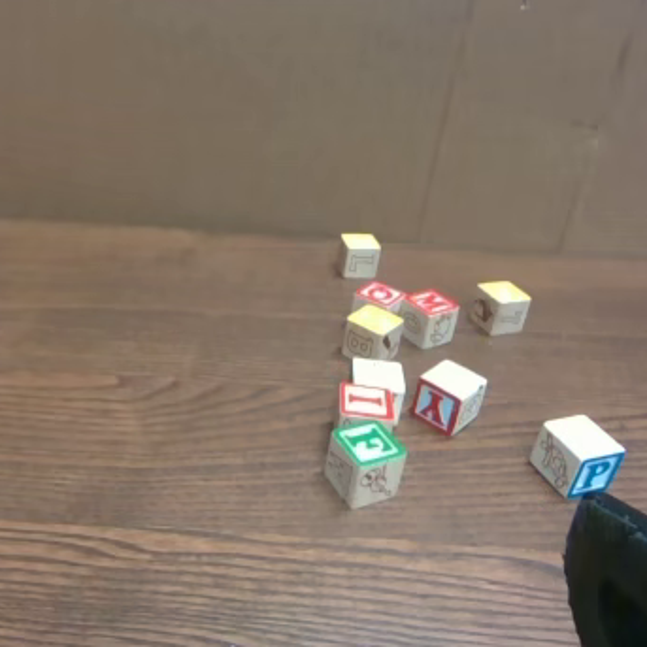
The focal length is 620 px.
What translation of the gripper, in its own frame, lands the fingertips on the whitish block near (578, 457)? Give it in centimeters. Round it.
It's 18 centimeters right, 14 centimeters down and 18 centimeters forward.

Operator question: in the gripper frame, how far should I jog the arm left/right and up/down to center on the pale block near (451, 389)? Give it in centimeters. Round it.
To center the pale block near (451, 389) on the tool axis, the gripper moves 13 centimeters right and 13 centimeters down.

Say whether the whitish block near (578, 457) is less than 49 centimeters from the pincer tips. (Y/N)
Y

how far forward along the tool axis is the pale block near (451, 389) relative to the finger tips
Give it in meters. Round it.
Around 0.23 meters forward.

